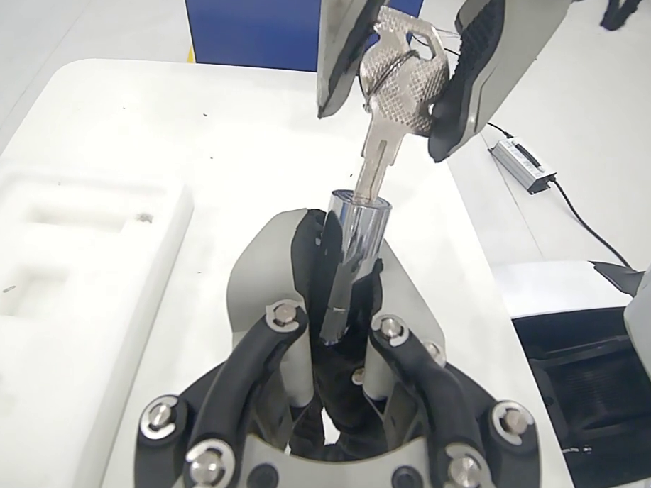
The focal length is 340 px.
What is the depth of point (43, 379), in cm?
24.9
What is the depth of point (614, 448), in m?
0.597
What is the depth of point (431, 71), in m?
0.092
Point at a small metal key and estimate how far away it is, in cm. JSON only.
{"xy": [399, 81], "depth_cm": 9.0}
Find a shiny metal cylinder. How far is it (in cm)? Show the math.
Position in the image: (354, 228)
Edges: (323, 342), (361, 203)
Span in the image = sqrt((361 - 323)^2 + (342 - 203)^2) = 144 px
Actual span: about 4.8 cm
Depth = focal length * actual span / span in the image = 340 * 4.8 / 144 = 11.3 cm
